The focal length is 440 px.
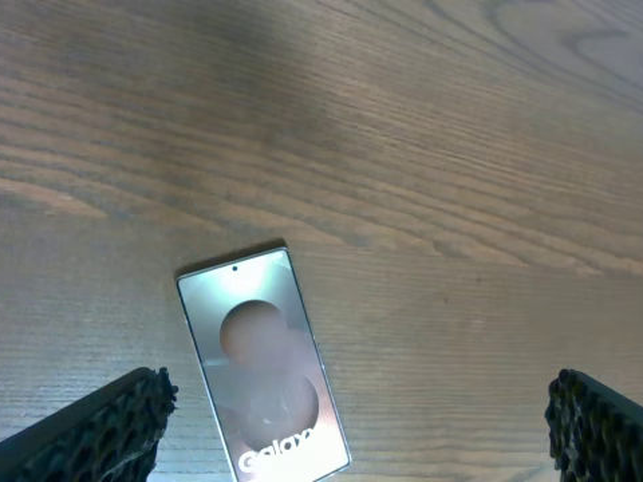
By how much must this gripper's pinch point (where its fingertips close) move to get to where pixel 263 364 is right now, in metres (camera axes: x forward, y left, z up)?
(0.199, 0.046, -0.049)

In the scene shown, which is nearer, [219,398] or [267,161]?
[219,398]

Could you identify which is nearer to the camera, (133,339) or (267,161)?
(133,339)

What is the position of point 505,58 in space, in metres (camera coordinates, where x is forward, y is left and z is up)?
(0.407, -0.179, 0.178)

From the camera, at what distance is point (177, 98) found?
1.000 feet

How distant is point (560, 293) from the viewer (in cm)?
39.7

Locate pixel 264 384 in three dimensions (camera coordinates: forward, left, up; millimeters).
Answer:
(293, 37, -96)

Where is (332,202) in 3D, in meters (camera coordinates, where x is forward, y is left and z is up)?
(0.333, -0.009, 0.029)

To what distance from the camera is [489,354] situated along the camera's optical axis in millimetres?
364

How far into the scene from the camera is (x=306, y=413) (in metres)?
0.30

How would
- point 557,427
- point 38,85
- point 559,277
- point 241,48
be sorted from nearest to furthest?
point 557,427
point 38,85
point 241,48
point 559,277

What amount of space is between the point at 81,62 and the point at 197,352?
19.9 centimetres

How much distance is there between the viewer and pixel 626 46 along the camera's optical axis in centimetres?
47.1

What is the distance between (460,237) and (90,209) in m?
0.28

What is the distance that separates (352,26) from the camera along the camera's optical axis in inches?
14.00

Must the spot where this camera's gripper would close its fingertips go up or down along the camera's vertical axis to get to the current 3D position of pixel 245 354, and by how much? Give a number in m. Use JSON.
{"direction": "down", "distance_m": 0.041}

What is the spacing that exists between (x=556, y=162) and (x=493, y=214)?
4.00 inches

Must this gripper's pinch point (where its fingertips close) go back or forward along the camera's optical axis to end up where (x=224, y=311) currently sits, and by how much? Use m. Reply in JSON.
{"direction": "forward", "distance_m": 0.195}

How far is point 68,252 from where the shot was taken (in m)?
0.28

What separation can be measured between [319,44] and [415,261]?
18.9cm

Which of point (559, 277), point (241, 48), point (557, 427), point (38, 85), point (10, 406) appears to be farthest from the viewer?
point (559, 277)

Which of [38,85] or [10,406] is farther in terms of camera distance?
[38,85]

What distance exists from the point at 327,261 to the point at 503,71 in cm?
25.9

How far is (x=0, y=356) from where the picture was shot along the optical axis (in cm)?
26.0

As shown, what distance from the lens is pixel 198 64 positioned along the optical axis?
312 mm

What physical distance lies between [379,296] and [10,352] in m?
0.23

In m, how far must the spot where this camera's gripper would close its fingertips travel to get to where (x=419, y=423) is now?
0.27
